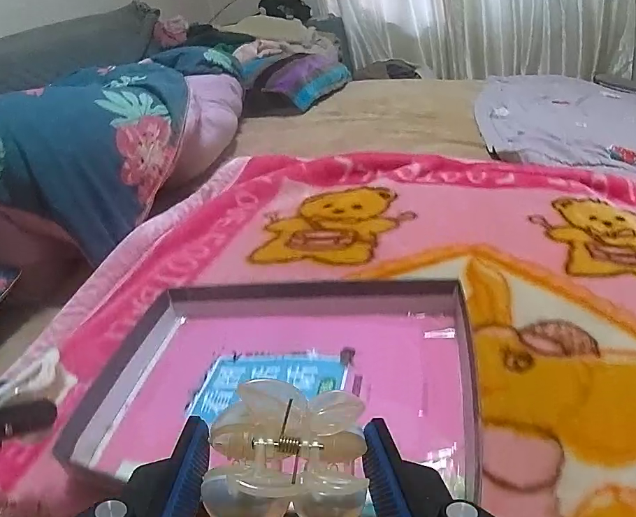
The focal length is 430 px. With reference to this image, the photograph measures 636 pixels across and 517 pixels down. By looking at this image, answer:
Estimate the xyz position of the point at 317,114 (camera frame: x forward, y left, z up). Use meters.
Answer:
(1.227, -0.004, 0.430)

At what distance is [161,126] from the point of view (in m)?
0.632

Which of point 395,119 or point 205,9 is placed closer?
point 395,119

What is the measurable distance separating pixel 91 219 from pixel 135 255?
82 mm

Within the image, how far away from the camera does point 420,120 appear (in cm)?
101.3

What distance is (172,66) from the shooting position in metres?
1.021

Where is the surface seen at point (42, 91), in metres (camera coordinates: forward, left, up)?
(0.524, 0.408, 0.274)

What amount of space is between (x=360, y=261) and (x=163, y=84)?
19.26 inches

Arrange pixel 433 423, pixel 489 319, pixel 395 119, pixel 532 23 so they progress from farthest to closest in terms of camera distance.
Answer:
pixel 532 23 → pixel 395 119 → pixel 489 319 → pixel 433 423

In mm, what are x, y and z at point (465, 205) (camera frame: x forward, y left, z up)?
(571, -205, 77)

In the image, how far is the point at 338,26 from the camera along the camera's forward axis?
7.758 ft

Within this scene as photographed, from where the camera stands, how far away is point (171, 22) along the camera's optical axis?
184.0 centimetres

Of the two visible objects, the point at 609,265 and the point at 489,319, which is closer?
the point at 489,319

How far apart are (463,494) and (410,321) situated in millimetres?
182

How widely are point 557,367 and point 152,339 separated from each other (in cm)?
38.3

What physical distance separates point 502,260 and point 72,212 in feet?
1.776

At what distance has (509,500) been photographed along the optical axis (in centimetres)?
22.6

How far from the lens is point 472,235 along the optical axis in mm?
505

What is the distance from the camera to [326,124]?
43.65 inches

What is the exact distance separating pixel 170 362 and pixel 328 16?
2.586 m

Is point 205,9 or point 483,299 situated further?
point 205,9

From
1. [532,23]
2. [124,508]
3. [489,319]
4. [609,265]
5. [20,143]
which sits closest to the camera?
[124,508]

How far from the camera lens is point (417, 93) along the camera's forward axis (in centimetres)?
129.4
